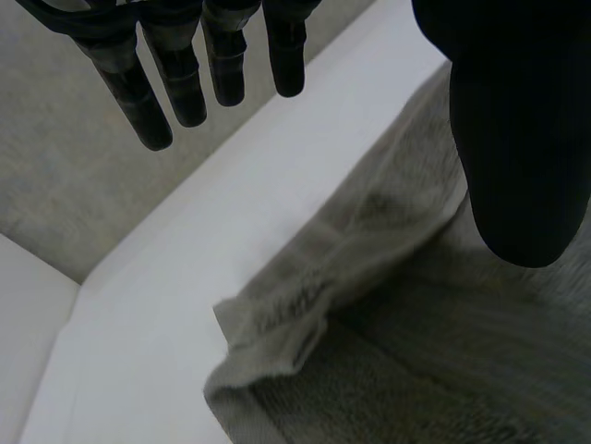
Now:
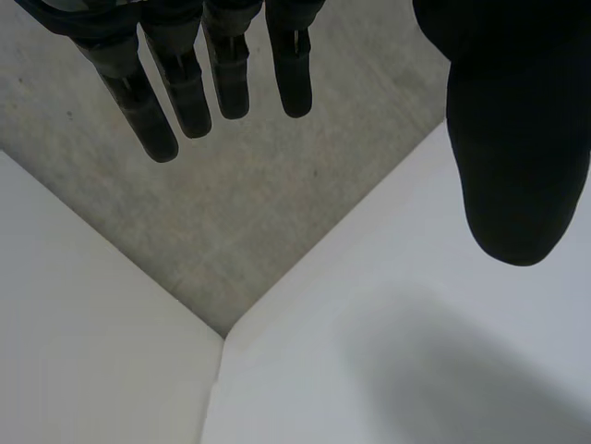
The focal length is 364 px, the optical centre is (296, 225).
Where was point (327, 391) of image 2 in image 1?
[176, 304]
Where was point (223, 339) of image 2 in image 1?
[78, 284]
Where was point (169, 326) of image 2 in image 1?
[2, 269]
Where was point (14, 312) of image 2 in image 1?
out of view
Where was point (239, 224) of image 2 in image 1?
[94, 154]
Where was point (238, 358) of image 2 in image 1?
[93, 297]
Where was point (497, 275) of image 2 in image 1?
[338, 173]
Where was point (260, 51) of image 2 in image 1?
out of view
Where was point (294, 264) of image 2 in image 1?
[161, 200]
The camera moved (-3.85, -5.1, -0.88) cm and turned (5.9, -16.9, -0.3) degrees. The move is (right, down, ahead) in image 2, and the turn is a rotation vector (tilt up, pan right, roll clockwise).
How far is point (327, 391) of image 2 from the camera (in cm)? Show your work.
In image 1: (176, 304)
Lens distortion: small
Without the rotation = (176, 304) rotated by (-5.9, 16.9, 0.3) degrees = (285, 339)
Disparity in y = 339 − 391 = -52 px
Pixels from centre = 339 − 225 = 114 px
Depth = (focal length × move down − pixels from centre × move ahead) / disparity = (364 × (-5.1) − 114 × (-0.88)) / (-52) = (-1856.4 − (-100.32)) / (-52) = -1756.08 / (-52) = 33.8 cm
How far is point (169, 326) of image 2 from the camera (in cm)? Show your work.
In image 1: (2, 269)
Lens distortion: small
Without the rotation = (2, 269) rotated by (-5.9, 16.9, 0.3) degrees = (146, 296)
Disparity in y = 296 − 326 = -30 px
Pixels from centre = 296 − 225 = 71 px
Depth = (focal length × move down − pixels from centre × move ahead) / disparity = (364 × (-5.1) − 71 × (-0.88)) / (-30) = (-1856.4 − (-62.48)) / (-30) = -1793.92 / (-30) = 59.8 cm
